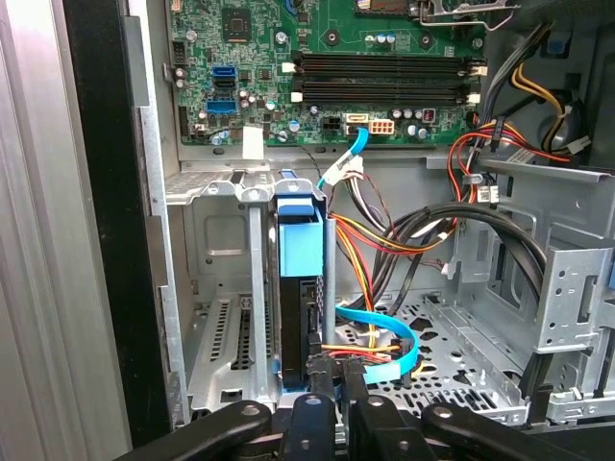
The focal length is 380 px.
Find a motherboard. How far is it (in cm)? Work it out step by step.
Pixel: (308, 71)
Endpoints: (173, 73), (483, 73)
Size in the image = 483 - 173 = 310 px
Real size: about 23.5 cm
Distance = focal length * real size / size in the image = 380 * 23.5 / 310 = 28.8 cm
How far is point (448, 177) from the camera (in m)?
0.320
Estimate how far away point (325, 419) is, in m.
0.103
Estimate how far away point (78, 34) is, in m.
0.136
